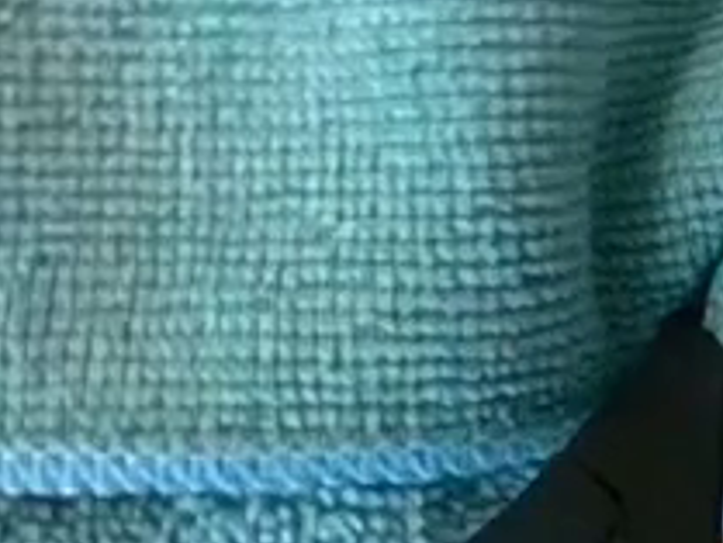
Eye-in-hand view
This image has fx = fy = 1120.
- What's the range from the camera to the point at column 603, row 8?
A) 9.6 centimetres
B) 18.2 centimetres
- A
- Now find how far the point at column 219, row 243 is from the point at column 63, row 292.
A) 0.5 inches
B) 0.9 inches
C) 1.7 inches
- A
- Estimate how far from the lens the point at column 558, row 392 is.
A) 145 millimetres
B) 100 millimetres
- B
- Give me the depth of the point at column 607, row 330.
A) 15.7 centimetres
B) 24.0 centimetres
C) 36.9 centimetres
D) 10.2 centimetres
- D
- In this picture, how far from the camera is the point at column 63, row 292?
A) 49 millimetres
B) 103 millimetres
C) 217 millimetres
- B
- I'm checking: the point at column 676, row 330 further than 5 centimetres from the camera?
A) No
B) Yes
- B
